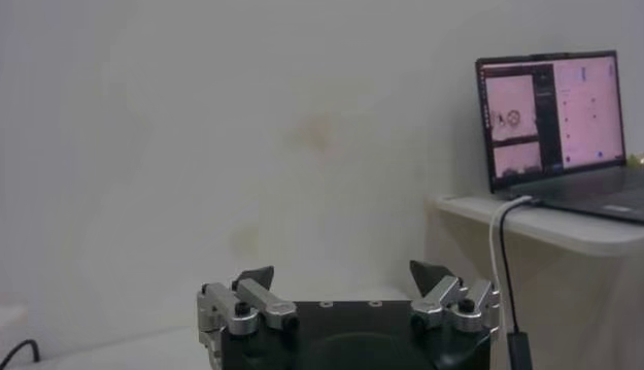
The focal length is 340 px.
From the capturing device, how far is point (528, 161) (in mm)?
648

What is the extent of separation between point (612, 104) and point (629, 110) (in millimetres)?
185

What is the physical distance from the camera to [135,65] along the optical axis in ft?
1.835

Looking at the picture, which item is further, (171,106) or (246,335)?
(171,106)

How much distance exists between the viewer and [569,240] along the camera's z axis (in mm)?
393

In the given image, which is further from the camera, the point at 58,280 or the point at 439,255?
the point at 439,255

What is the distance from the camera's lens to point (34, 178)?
538mm

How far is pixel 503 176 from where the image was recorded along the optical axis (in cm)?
63.1

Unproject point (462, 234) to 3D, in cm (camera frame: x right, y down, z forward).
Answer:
(30.3, 10.7, 72.5)

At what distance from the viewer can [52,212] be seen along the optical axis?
0.548 m

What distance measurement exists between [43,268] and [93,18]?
16.09 inches

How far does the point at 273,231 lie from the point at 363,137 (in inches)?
9.79

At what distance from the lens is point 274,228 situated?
63.5 cm

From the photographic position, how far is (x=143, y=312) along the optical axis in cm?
59.0

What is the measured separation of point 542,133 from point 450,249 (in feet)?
0.972

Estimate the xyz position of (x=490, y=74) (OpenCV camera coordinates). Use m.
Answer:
(0.315, -0.205, 0.627)

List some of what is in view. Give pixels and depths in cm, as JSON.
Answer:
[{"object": "laptop", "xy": [556, 120], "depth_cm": 67.0}]

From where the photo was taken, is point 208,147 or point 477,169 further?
point 477,169
